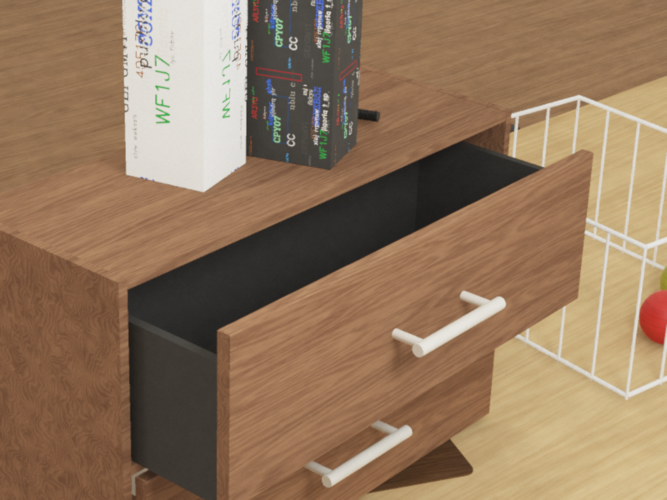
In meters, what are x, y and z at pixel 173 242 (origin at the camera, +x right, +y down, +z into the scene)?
(-0.119, -0.006, 1.226)

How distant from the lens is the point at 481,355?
1.400 meters

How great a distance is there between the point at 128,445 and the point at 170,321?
15.6cm

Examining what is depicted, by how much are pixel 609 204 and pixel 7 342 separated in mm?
1061

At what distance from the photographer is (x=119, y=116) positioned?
428.1cm

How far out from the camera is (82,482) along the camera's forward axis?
126.7 cm

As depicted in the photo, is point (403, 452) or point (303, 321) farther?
point (403, 452)

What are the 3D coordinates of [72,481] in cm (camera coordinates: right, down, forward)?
(-20.3, 17.9, 127.6)

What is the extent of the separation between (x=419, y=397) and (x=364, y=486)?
0.097 metres

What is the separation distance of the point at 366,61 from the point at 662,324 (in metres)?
3.065

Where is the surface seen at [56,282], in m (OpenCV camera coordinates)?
(-0.204, 0.024, 1.208)

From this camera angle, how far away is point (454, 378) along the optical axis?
1550mm

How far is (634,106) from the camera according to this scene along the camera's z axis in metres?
2.472

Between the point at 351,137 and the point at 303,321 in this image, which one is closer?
the point at 303,321

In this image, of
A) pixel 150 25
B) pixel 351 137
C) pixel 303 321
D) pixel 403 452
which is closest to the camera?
pixel 303 321

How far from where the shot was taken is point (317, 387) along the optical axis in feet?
4.005

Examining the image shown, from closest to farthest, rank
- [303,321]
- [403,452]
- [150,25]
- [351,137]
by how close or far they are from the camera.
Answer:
1. [303,321]
2. [150,25]
3. [351,137]
4. [403,452]

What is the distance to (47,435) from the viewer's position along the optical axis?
1278mm

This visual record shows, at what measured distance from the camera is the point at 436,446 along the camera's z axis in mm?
1562

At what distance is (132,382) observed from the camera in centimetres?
121.1

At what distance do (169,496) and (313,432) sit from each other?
0.125 metres

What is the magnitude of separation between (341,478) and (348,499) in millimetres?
92
